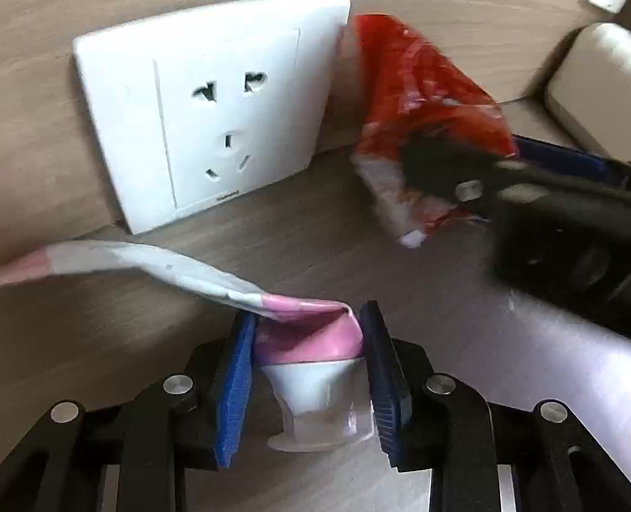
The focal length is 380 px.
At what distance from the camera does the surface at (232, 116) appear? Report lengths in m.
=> About 0.117 m.
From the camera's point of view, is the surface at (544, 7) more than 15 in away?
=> no
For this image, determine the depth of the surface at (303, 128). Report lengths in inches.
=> About 5.6 in.
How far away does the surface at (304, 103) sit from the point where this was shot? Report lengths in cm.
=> The depth is 13.1 cm.
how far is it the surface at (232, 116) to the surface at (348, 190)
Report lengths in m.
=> 0.071 m or so.
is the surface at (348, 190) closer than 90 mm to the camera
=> no
